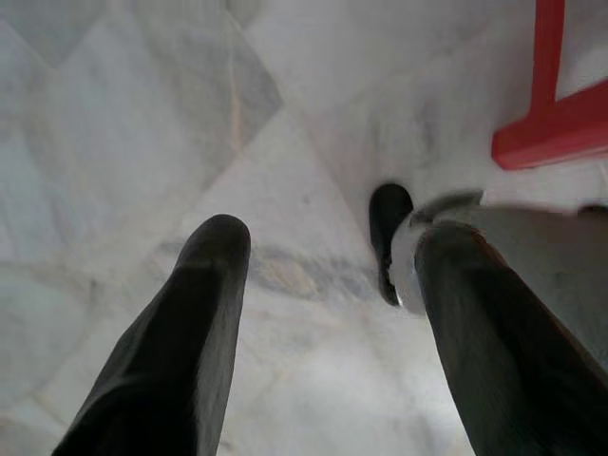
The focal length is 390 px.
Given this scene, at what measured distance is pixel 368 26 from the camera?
59.6 cm

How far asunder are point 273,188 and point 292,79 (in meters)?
0.177

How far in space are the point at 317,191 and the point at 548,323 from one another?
0.573 m

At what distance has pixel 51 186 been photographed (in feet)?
2.267

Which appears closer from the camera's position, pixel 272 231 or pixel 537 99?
pixel 537 99

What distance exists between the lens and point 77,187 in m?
0.685

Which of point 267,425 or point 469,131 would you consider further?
point 267,425

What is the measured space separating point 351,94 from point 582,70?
344 mm

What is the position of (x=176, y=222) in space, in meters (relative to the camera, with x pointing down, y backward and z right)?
(-0.010, -0.667, -0.226)

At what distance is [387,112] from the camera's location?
0.607 m

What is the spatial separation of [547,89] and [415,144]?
191 millimetres

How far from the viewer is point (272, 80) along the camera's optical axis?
2.038 feet

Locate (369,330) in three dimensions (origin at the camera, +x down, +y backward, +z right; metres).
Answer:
(0.171, -0.651, 0.103)

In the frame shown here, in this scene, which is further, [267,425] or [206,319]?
[267,425]

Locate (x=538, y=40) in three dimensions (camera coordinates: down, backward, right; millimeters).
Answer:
(-237, -483, 290)

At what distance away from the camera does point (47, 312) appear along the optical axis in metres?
0.740

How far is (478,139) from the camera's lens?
0.598 meters

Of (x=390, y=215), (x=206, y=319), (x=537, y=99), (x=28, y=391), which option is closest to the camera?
(x=206, y=319)

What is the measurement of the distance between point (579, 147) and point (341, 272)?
36.6cm

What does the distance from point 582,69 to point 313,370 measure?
63.7cm

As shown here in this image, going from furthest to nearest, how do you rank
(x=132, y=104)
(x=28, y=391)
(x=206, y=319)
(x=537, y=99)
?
(x=28, y=391), (x=132, y=104), (x=537, y=99), (x=206, y=319)

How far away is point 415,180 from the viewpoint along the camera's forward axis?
0.616 m

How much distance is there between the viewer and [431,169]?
61.1cm
